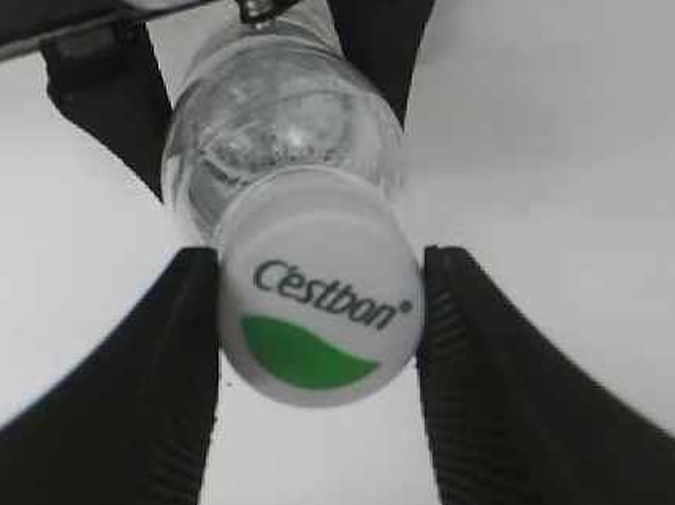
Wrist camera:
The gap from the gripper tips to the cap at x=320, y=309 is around 1 cm.
